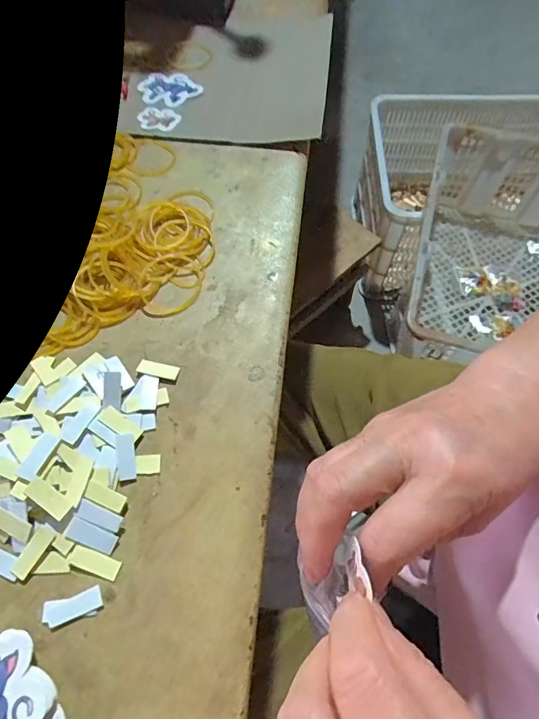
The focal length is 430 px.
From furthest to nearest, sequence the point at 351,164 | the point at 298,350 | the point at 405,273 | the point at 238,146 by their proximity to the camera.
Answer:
the point at 351,164 → the point at 405,273 → the point at 298,350 → the point at 238,146

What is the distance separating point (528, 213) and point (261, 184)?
713 millimetres

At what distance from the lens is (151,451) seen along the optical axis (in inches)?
10.63

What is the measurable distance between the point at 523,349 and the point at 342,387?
278 mm

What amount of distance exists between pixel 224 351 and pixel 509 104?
1006 mm

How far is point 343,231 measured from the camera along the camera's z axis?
921 millimetres

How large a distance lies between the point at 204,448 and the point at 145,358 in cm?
7.8

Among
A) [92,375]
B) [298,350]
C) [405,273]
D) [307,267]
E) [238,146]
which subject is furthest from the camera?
[405,273]

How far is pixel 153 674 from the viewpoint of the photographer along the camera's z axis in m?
0.220

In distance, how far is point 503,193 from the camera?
82.1cm

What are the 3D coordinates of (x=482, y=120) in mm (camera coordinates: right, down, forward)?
(498, -558, 999)

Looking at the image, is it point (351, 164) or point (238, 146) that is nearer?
point (238, 146)

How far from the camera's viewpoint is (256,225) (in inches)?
13.87

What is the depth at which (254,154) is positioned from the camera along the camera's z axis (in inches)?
15.01

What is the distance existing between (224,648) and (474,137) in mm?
806

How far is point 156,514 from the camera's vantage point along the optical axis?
0.254 metres

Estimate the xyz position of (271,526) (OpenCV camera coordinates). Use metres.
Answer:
(0.004, 0.352, 0.903)

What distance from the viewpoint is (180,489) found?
26.0cm

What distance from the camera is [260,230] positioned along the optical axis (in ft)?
1.146

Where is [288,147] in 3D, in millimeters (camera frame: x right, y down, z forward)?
(17, -187, 379)

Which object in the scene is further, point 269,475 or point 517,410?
point 269,475

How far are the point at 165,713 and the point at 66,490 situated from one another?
125mm

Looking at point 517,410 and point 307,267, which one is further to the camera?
point 307,267
